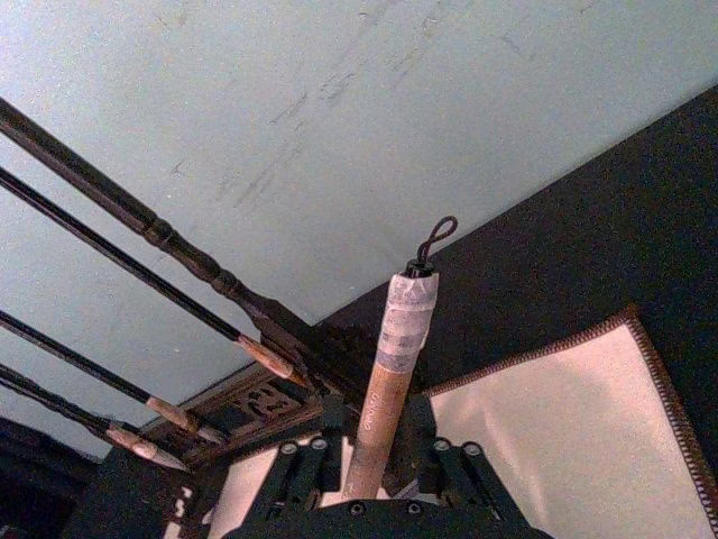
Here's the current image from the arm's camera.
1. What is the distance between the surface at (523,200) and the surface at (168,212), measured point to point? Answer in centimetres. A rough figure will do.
It's about 34 centimetres.
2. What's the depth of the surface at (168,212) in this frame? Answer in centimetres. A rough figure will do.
44 centimetres from the camera.
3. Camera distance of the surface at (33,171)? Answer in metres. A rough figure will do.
I'd estimate 0.43 metres.
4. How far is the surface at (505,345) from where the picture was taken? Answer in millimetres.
Estimated at 285 millimetres.
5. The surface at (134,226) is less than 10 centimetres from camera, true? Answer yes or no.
No
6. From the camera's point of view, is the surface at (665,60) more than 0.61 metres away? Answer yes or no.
No
